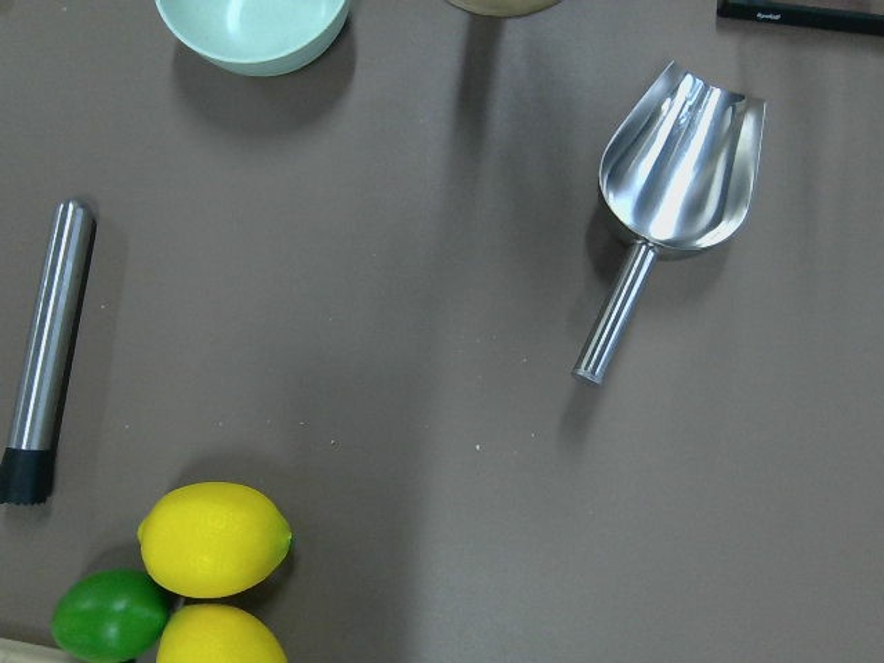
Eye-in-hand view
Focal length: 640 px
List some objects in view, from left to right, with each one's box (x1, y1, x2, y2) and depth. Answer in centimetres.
metal muddler: [0, 199, 95, 504], 41.4 cm
green lime: [51, 569, 173, 663], 37.3 cm
yellow lemon: [138, 482, 293, 598], 36.8 cm
light green bowl: [156, 0, 349, 76], 46.5 cm
metal ice scoop: [573, 62, 765, 384], 42.2 cm

